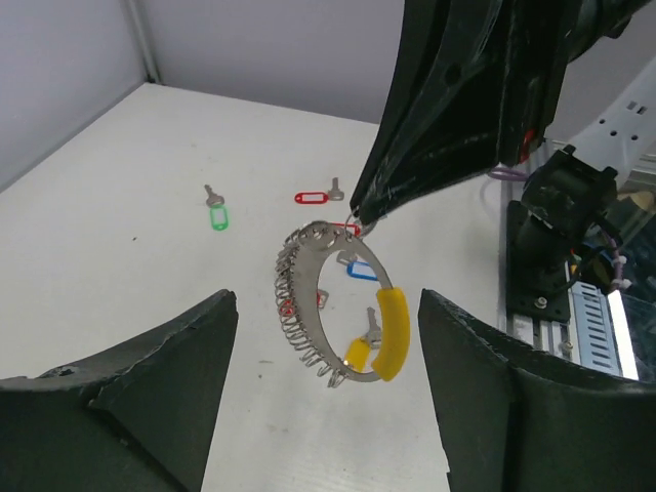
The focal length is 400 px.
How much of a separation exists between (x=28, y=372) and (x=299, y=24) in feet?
2.12

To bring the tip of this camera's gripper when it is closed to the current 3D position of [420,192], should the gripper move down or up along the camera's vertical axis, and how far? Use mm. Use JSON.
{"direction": "up", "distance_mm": 49}

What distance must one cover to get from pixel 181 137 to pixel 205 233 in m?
0.24

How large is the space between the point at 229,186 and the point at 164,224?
112 mm

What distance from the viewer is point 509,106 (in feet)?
0.61

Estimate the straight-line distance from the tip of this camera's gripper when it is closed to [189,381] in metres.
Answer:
0.06

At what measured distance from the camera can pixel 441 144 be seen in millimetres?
200

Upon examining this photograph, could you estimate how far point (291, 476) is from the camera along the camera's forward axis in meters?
0.35

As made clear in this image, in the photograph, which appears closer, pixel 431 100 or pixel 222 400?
pixel 431 100

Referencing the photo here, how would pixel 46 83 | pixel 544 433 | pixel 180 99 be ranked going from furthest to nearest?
pixel 180 99 → pixel 46 83 → pixel 544 433

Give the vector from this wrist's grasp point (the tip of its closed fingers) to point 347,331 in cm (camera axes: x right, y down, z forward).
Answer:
(2.1, 7.2, 29.5)

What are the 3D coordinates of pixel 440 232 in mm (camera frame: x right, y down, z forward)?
(153, -24, 551)

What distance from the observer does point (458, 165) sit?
214 millimetres

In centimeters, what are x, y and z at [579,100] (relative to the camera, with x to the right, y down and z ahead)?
(41.6, -24.7, 65.9)

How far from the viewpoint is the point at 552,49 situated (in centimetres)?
16.6

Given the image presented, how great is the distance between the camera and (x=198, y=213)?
56.0 centimetres

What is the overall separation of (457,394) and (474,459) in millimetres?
16

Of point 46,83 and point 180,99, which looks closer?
point 46,83

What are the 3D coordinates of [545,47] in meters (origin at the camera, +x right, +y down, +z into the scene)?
(0.092, -0.086, 0.169)

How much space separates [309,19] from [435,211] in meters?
0.40

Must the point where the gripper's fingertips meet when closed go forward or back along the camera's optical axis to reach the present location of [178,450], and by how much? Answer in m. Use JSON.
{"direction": "back", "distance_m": 0.056}

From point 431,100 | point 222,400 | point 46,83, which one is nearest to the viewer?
point 431,100

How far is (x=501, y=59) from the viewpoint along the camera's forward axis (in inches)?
6.68

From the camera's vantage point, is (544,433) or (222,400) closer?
(544,433)

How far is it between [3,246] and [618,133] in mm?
725

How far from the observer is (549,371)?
0.08 meters

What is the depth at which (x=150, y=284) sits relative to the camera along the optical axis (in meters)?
0.48
